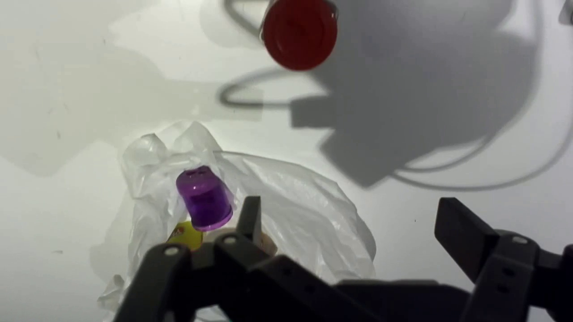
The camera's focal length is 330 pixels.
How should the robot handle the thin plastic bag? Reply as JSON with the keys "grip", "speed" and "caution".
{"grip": "light pinch on a loose fold", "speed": "slow", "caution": "avoid tearing it or spilling what is on or in it"}
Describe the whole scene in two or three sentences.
A black two-fingered gripper reaches over a white surface where a crumpled, translucent white plastic bag lies with a purple cylindrical object and something yellow. A round red object stands apart from the bag, near the top of the view. Shadows fall across the surface, including a large dark one on the right.
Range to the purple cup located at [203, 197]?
0.332 m
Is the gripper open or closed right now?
It is open.
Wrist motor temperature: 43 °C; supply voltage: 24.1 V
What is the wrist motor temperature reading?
The wrist motor temperature is 43 °C.
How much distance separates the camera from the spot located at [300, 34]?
0.191 m
